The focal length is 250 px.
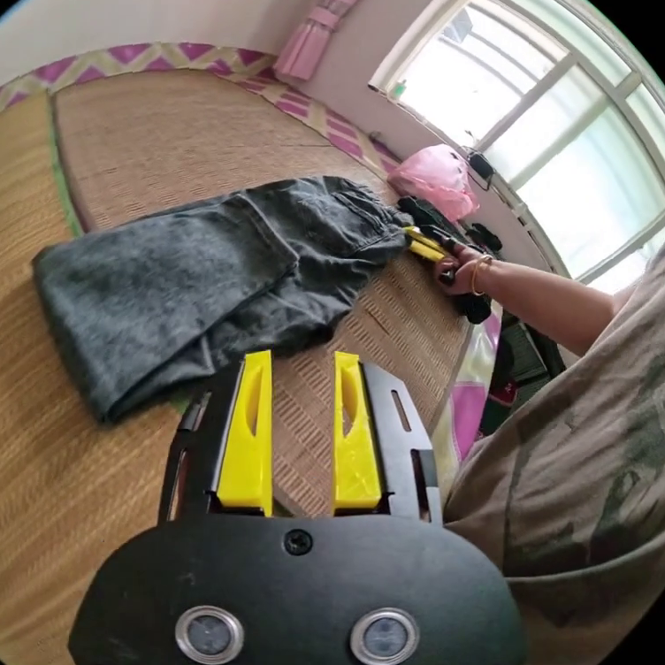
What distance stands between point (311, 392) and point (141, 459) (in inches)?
12.10

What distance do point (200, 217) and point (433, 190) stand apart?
1.138 meters

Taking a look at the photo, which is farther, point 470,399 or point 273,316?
point 470,399

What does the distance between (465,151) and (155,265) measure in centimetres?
211.6

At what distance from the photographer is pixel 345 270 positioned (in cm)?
58.2

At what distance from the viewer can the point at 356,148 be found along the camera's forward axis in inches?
51.72

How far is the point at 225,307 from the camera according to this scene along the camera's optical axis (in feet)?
1.323

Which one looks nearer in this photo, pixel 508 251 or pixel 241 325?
pixel 241 325

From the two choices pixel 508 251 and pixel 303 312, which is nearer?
pixel 303 312

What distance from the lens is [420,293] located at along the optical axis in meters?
0.822

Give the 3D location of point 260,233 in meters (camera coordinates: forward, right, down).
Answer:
(0.494, -0.148, -0.212)

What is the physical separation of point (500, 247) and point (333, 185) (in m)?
1.474

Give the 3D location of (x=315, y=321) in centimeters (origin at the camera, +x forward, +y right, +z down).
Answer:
(47.1, -3.2, -2.1)

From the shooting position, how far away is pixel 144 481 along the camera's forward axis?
23.8cm

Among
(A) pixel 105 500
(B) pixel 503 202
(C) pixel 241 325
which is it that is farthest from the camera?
(B) pixel 503 202

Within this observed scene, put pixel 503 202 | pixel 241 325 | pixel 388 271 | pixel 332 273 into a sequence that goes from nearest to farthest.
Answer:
pixel 241 325 → pixel 332 273 → pixel 388 271 → pixel 503 202

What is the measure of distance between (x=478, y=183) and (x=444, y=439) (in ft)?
5.742

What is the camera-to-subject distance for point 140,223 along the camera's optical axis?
373 mm

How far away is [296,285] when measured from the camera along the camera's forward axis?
1.685 ft

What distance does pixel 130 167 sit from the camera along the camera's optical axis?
0.451m

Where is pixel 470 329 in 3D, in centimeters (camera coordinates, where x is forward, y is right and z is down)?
(91.7, 55.2, -1.9)

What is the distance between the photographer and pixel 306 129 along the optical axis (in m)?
1.116

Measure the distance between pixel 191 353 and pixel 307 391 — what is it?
0.215 meters
